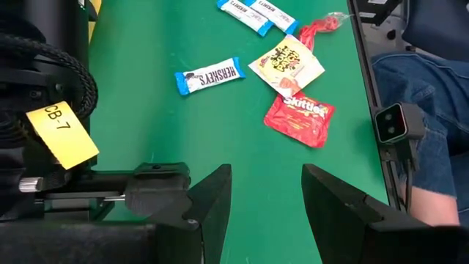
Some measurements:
the yellow packet at x=289, y=67 grasp width (centimeters)	8
the yellow packet at x=289, y=67 depth value (centimeters)	33
